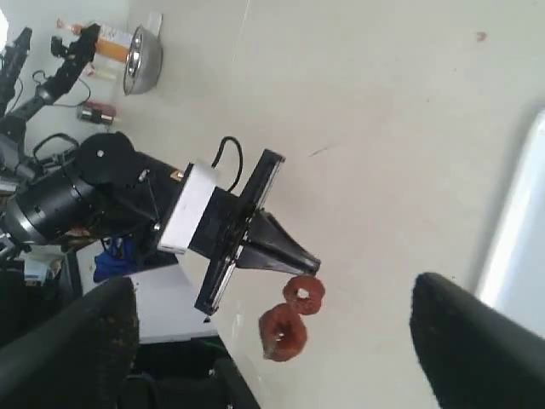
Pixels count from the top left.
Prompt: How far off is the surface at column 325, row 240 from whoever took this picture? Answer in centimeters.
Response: Maybe 50.4 centimeters.

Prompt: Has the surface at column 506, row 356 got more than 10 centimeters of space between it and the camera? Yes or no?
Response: No

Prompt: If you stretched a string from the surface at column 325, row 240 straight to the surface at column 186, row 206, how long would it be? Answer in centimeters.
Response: The distance is about 21.4 centimeters.

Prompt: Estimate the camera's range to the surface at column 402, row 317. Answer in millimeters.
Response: Approximately 395 millimeters.

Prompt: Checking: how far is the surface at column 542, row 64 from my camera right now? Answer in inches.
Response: 12.8 inches.

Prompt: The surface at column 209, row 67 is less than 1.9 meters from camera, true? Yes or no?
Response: Yes

